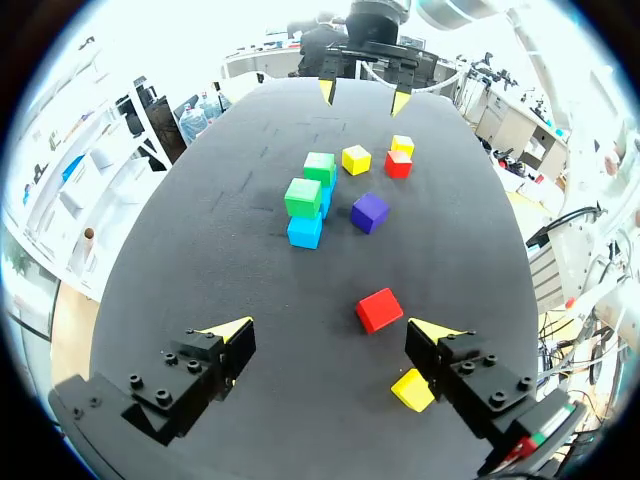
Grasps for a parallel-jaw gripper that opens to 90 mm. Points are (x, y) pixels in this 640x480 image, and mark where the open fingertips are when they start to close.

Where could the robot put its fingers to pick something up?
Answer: [[346, 238], [393, 206]]

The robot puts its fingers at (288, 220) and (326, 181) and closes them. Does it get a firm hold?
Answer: No

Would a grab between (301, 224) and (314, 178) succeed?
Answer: No

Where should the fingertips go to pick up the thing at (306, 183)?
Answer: [[279, 214], [329, 217]]

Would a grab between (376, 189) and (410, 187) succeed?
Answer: No

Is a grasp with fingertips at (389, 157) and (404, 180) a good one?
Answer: Yes

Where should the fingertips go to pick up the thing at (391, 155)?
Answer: [[376, 168], [415, 169]]

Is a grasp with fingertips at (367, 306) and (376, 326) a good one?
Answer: No

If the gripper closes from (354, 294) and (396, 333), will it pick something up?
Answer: Yes

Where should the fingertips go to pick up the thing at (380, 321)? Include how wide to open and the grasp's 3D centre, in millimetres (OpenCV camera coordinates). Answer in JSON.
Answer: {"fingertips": [[351, 326], [399, 301]], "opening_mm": 54, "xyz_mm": [46, 67, 193]}

